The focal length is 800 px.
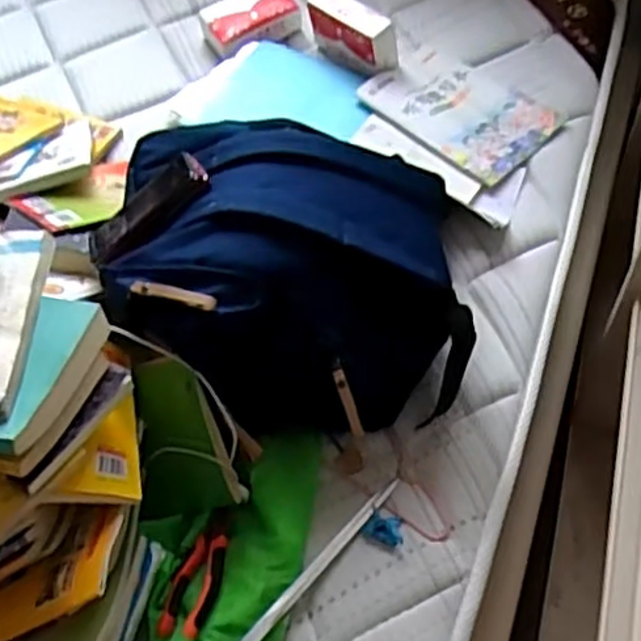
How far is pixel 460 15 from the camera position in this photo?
1.33 metres

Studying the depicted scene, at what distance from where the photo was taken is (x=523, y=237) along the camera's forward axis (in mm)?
1068

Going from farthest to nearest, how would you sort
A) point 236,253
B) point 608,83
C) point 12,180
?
point 608,83 > point 12,180 > point 236,253

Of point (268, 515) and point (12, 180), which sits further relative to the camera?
point (12, 180)

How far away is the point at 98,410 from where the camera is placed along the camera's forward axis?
2.516ft

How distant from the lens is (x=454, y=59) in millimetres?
1271

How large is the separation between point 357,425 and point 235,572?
0.665 feet

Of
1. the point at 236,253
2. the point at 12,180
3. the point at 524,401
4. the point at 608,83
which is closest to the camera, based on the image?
the point at 236,253

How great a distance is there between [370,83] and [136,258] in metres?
0.54

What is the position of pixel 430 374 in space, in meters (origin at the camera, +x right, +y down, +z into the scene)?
(0.132, 0.065, 0.957)

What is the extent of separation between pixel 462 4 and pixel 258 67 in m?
0.36

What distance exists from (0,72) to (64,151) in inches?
13.08

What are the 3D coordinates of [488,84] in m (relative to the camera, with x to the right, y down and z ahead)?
(0.254, -0.355, 1.227)

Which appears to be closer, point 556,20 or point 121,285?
point 121,285

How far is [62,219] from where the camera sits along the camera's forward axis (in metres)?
1.03

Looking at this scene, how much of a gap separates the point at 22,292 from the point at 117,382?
12.6cm

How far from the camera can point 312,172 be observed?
930mm

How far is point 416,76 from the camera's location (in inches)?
48.88

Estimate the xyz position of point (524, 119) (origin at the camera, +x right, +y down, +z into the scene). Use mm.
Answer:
(297, -290, 1174)

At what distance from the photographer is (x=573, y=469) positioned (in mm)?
1222

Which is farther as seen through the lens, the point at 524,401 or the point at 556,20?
the point at 556,20

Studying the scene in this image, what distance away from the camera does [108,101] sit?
1.32 meters

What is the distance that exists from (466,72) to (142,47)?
549 millimetres
